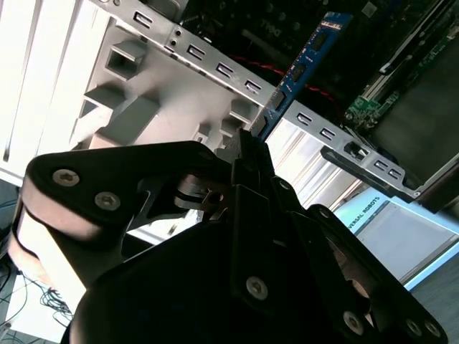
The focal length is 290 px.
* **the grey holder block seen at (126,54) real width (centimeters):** 3.7
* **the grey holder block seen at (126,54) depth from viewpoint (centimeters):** 30.6
